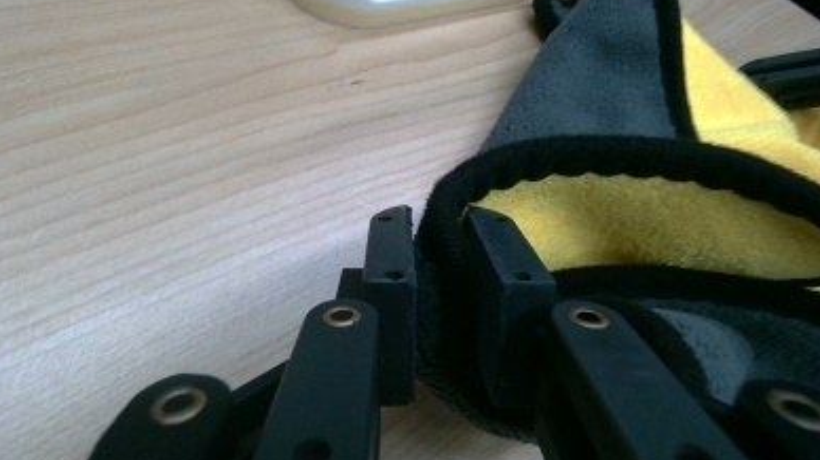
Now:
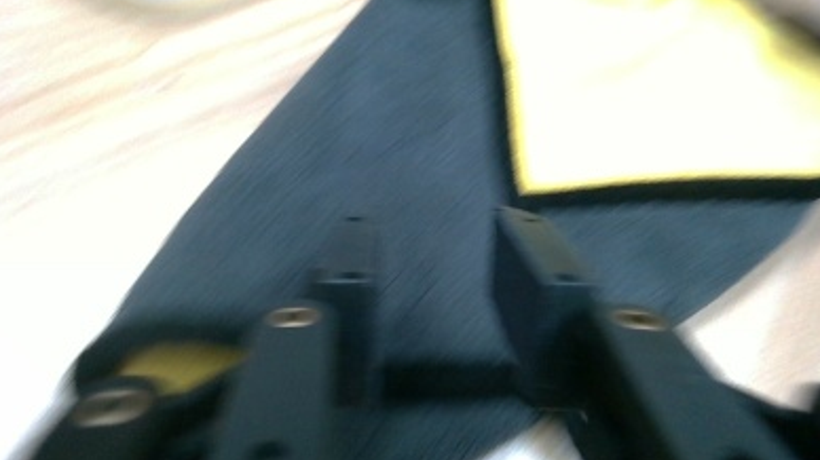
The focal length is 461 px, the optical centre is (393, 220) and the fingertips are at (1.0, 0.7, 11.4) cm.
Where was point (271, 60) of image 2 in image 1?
[437, 77]
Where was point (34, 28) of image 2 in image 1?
[242, 18]
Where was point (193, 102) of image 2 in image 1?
[374, 103]
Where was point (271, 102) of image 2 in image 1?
[438, 114]
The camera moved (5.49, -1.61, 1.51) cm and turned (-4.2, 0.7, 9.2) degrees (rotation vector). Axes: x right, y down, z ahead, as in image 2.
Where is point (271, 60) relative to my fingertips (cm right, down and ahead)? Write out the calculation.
Match in image 1: (437, 77)
Lens distortion: small
With the camera's turn undone = (437, 77) rotated by (4.2, -0.7, -9.2) degrees = (406, 34)
Parallax in x = 406 − 271 = 135 px
Pixels from centre = 406 − 393 = 13 px
Depth = (focal length × move right − pixels from centre × move ahead) / parallax = (461 × 5.49 − 13 × 1.51) / 135 = (2530.89 − 19.63) / 135 = 2511.26 / 135 = 18.6 cm
Right of the camera = (x − centre x) × depth / focal length = (271 − 393) × 18.6 / 461 = -4.9 cm
Down from the camera = (y − centre y) × depth / focal length = (60 − 220) × 18.6 / 461 = -6.5 cm
Offset = (right, down, depth) − fingertips = (-4.9, -6.5, 18.6) − (1.0, 0.7, 11.4) = (-5.9, -7.2, 7.2) cm
Between the fingers? no
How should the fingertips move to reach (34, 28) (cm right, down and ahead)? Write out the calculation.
Match in image 1: (242, 18)
Lens distortion: small
With the camera's turn undone = (242, 18) rotated by (4.2, -0.7, -9.2) degrees = (196, 4)
Parallax in x = 196 − 34 = 162 px
Pixels from centre = 196 − 393 = -197 px
Depth = (focal length × move right − pixels from centre × move ahead) / parallax = (461 × 5.49 − (-197) × 1.51) / 162 = (2530.89 − (-297.47)) / 162 = 2828.36 / 162 = 17.5 cm
Right of the camera ≈ -13.8 cm
Down from the camera ≈ -7.4 cm
Offset = (right, down, depth) − fingertips = (-13.8, -7.4, 17.5) − (1.0, 0.7, 11.4) = (-14.8, -8.1, 6.1) cm
Between the fingers? no
